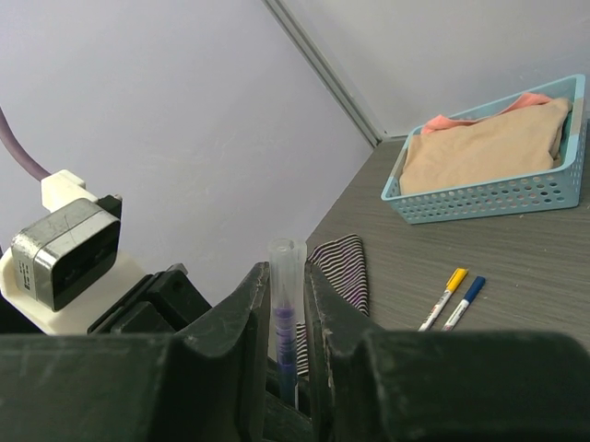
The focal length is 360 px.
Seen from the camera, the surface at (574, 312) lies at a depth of 41.1 cm.
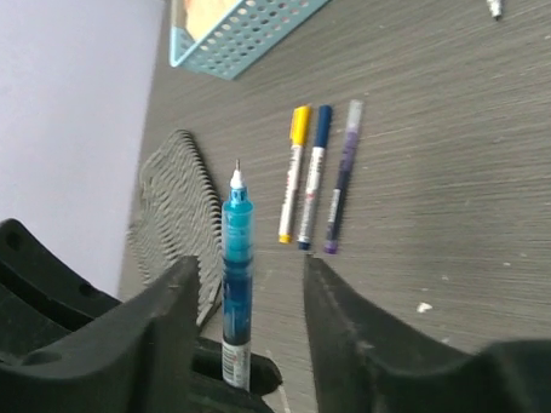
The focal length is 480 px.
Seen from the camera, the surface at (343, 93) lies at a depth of 46.0 cm.
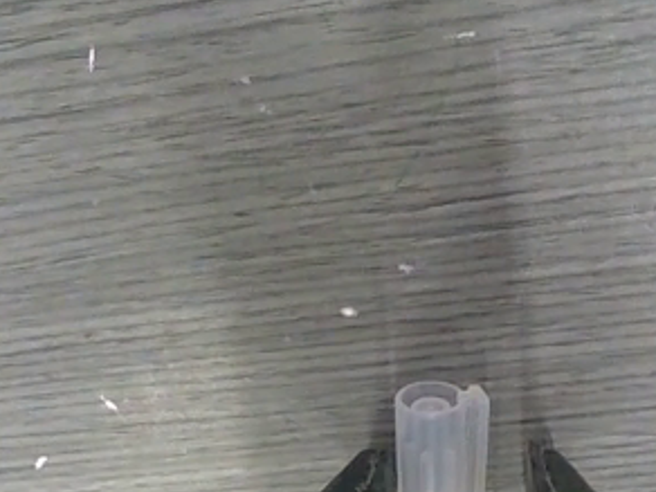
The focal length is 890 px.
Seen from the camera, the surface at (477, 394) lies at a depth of 14.0 cm.
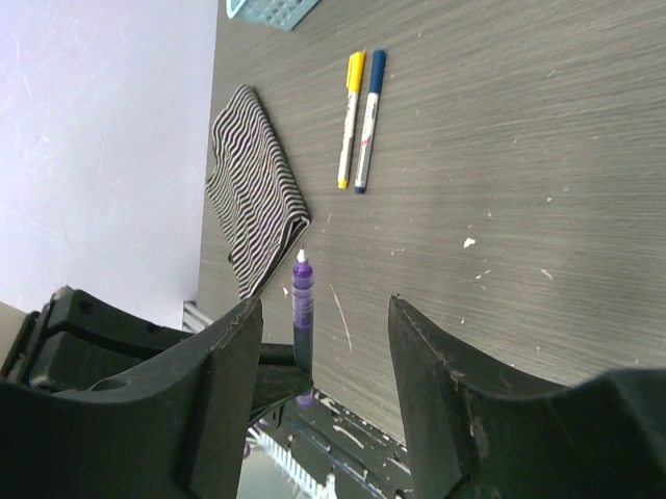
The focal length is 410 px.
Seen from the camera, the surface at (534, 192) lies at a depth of 28.2 cm.
